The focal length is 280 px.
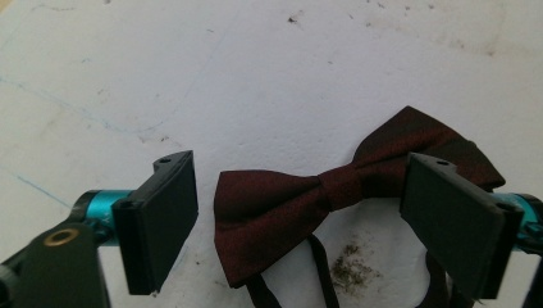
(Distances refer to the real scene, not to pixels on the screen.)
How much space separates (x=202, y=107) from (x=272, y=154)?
5.6 cm

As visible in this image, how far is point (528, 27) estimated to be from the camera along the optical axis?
160mm

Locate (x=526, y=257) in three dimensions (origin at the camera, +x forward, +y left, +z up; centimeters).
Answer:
(11.9, -11.0, -4.4)

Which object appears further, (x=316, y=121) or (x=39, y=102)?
(x=39, y=102)

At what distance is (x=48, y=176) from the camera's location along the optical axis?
176mm

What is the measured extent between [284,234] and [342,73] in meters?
0.104

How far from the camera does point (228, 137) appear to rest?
0.165 m

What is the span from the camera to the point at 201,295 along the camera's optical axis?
13.8 cm

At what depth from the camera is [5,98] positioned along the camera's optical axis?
0.670ft

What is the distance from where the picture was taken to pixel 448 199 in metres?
0.076

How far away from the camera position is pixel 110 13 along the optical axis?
0.717 feet

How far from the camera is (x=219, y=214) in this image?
13.4cm

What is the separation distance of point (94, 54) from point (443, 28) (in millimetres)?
240

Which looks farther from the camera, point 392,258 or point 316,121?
point 316,121

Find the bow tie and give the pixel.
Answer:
(288, 198)

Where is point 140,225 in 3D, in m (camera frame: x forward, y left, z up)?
(0.068, 0.032, -0.017)

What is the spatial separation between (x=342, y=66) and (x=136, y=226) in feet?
0.481

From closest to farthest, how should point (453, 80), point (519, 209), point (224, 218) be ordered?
point (519, 209), point (224, 218), point (453, 80)
